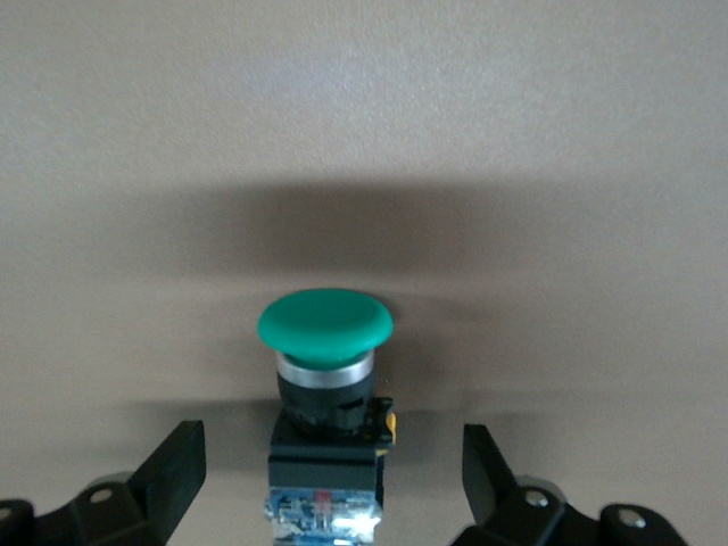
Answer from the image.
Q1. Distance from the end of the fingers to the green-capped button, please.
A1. It measures 60 millimetres.

